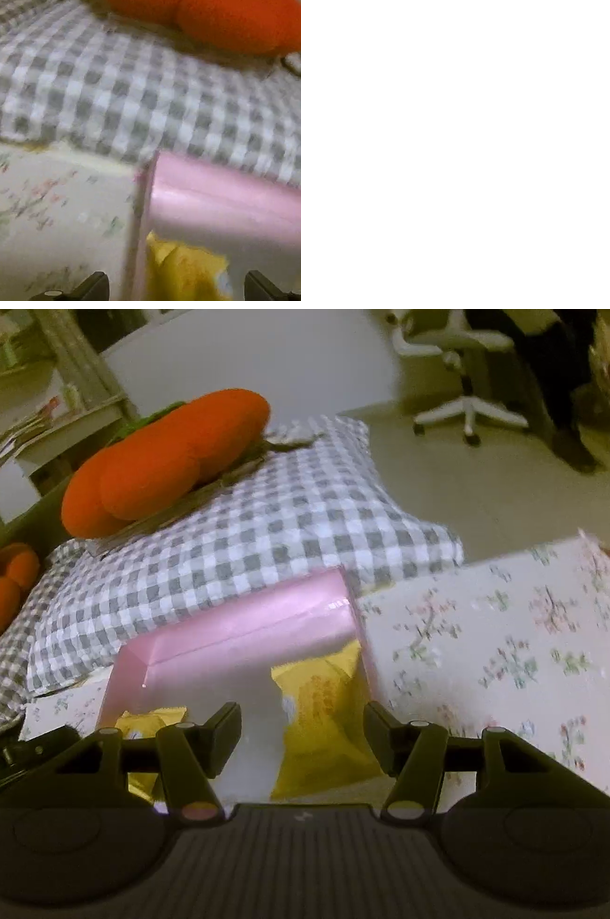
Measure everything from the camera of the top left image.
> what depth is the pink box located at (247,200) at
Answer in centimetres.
32.9 centimetres from the camera.
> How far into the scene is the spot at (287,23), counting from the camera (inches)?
Approximately 15.1 inches.
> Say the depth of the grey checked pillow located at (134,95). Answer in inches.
Maybe 12.7 inches.
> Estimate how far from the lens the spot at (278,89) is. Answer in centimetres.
Somewhere near 44.2 centimetres.
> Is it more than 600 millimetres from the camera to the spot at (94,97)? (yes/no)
No.
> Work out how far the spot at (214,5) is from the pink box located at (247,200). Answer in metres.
I get 0.229 metres.
